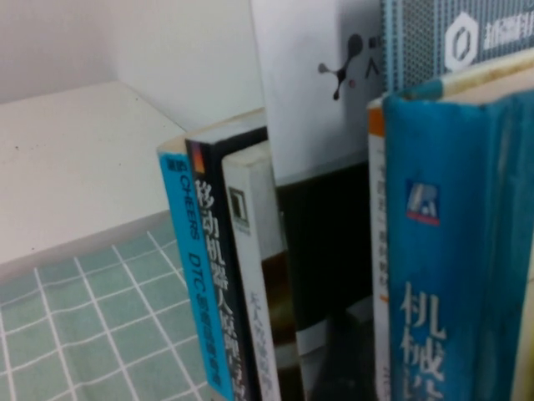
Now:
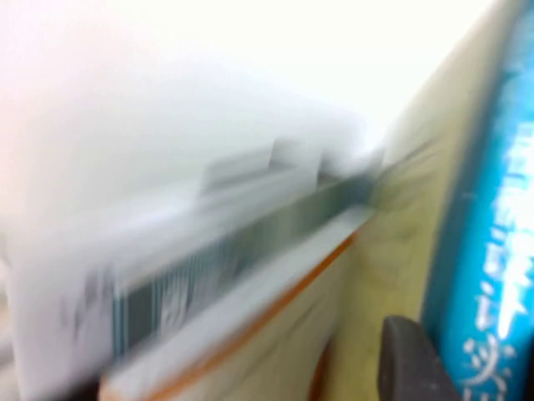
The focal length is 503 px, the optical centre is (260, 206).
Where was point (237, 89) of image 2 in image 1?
out of view
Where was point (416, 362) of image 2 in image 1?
on the gripper
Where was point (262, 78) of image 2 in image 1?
out of view
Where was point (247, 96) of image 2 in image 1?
out of view
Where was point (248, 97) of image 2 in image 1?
out of view
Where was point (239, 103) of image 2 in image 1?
out of view
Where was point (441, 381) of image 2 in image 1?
on the gripper
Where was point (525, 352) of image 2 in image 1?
on the gripper
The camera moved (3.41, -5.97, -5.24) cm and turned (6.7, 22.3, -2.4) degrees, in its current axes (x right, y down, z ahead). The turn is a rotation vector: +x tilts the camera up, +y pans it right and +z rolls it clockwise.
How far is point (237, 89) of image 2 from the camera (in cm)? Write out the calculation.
Same point in image 1: out of view, so can't triangulate
Estimated depth: about 34.6 cm
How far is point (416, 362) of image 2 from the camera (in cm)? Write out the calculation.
Same point in image 1: it moves with the camera, so can't triangulate
Estimated depth: about 8.8 cm
